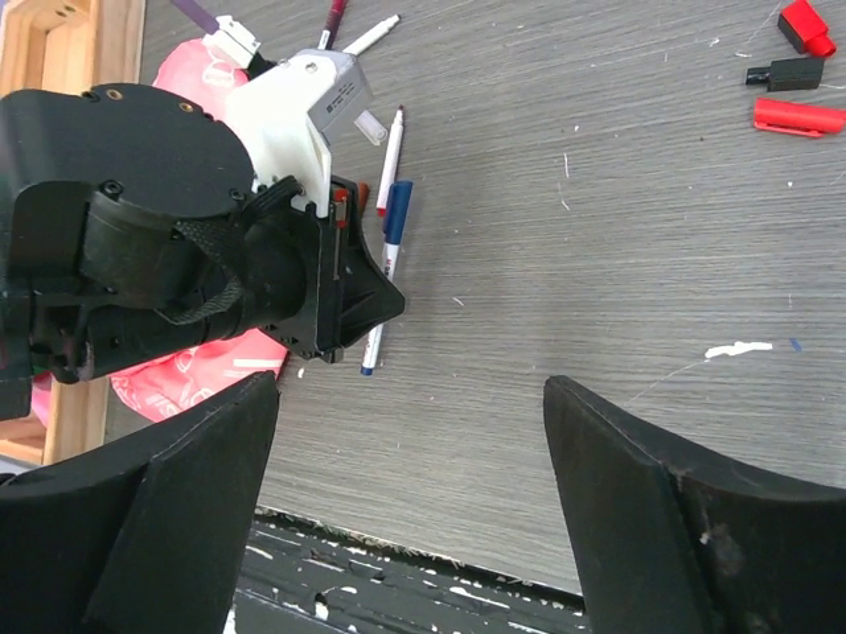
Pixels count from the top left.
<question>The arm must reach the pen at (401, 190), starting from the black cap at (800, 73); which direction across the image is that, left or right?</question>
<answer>Left.</answer>
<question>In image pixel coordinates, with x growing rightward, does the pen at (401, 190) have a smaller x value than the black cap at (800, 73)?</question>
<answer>Yes.</answer>
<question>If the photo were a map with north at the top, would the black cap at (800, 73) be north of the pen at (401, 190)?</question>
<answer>Yes.</answer>
